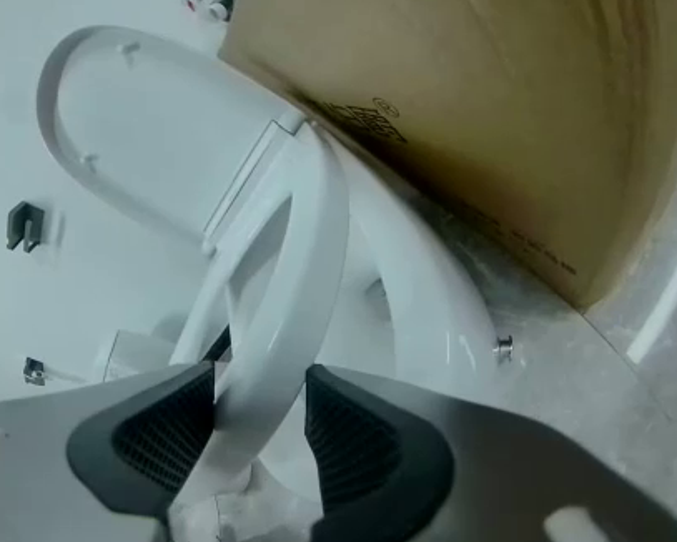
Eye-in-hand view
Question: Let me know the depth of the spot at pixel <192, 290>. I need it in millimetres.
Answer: 956 millimetres.

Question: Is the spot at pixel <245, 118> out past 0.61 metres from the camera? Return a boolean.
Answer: False

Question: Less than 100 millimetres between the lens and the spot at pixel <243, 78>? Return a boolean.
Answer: False

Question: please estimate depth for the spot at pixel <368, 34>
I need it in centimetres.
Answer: 14.0 centimetres.

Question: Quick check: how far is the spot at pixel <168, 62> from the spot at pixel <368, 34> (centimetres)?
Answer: 40.3 centimetres.

